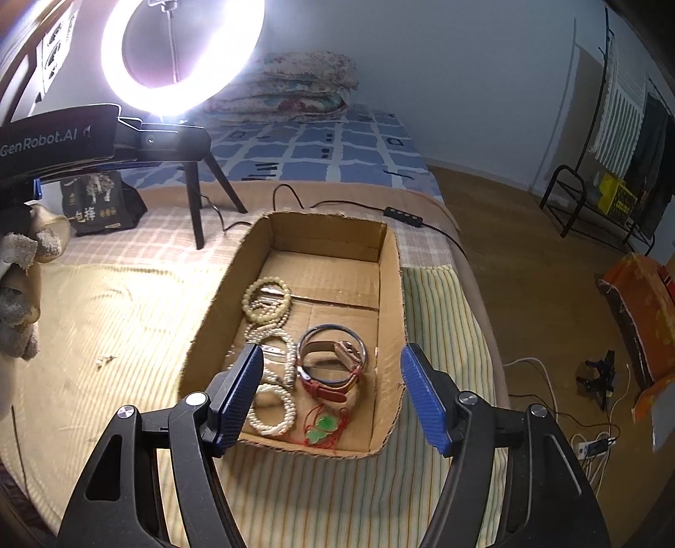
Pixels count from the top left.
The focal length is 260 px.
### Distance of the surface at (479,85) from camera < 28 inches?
no

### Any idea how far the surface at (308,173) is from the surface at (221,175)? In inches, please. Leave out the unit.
9.9

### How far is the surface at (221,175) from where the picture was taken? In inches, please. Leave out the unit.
15.0

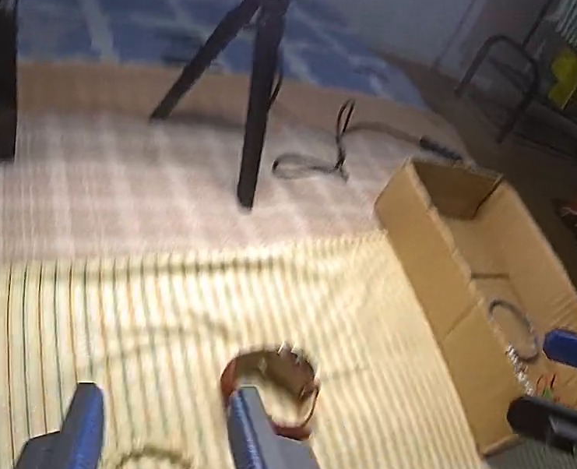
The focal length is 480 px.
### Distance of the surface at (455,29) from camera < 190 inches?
yes

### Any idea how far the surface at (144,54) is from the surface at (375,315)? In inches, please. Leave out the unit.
16.1

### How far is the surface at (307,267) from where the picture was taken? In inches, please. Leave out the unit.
14.4

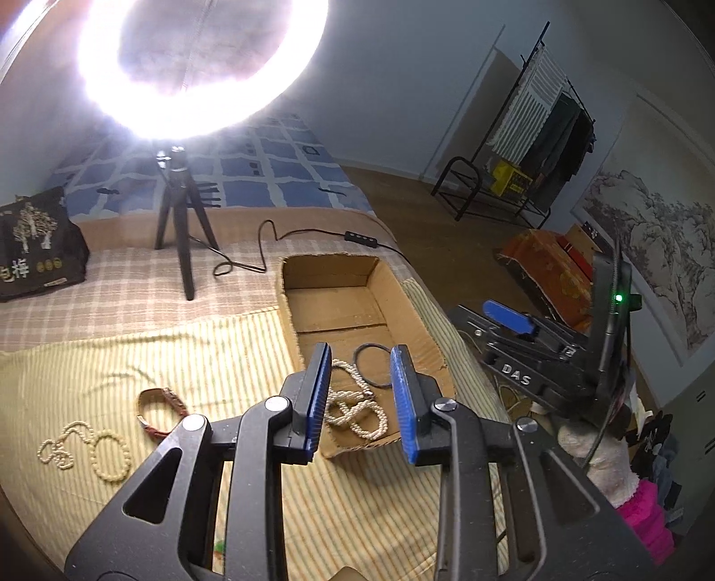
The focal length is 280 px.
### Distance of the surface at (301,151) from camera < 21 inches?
no

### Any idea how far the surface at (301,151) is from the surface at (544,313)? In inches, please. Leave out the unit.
61.0

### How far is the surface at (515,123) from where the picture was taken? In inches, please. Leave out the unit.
56.5

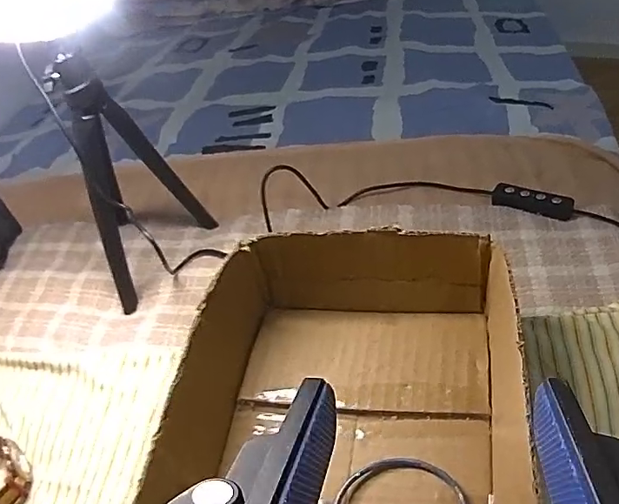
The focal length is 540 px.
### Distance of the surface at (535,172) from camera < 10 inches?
no

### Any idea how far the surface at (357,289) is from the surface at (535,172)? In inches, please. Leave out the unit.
9.0

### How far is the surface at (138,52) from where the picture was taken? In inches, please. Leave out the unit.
38.8

